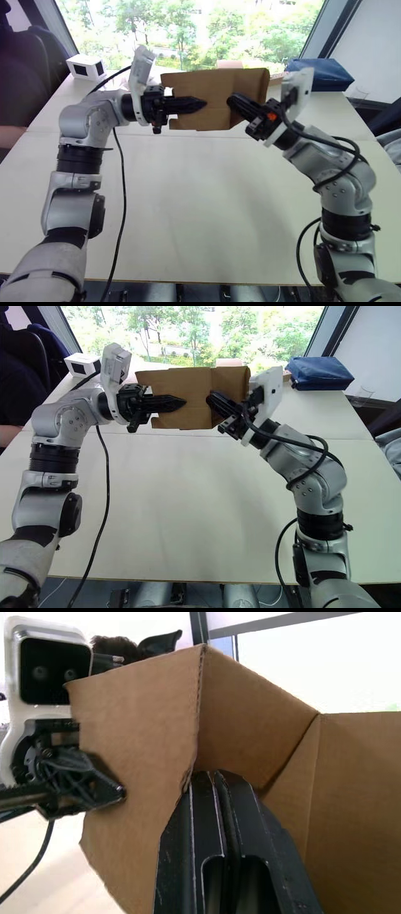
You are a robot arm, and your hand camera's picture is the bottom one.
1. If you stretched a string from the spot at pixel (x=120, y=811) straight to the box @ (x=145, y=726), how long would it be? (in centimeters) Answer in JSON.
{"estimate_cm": 4.2}
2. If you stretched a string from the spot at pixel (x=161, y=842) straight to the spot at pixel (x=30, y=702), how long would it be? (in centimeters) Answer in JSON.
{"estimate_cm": 13.6}
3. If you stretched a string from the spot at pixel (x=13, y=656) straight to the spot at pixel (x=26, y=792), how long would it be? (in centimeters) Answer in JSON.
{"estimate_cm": 7.3}
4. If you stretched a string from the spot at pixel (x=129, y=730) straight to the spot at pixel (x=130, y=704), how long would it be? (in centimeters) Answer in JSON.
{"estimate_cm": 1.0}
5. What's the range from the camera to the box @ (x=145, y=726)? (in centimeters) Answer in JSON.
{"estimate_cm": 9.9}
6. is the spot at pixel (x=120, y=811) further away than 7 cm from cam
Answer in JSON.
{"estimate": true}
